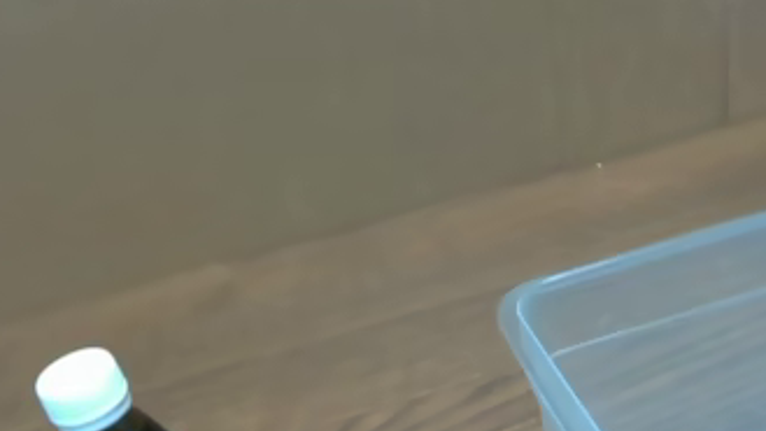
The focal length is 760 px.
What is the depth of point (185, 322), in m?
0.535
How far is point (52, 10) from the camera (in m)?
0.505
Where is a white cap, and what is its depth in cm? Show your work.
Location: (80, 383)
Endpoints: (45, 411), (122, 373)
Apparent span = √((122 − 45)² + (411 − 373)²) = 86 px
Physical span ≈ 3.0 cm
Distance = focal length × physical span / apparent span = 760 × 3.0 / 86 = 26.5 cm
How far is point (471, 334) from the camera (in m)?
0.445
